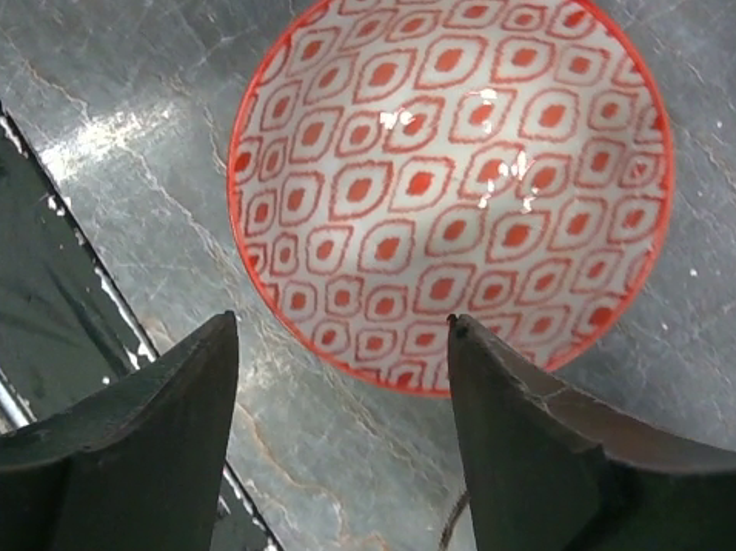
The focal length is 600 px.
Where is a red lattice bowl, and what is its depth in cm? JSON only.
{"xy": [450, 148], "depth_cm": 20.1}
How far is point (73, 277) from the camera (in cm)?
24.4
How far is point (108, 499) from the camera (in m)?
0.068
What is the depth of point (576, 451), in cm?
6.9
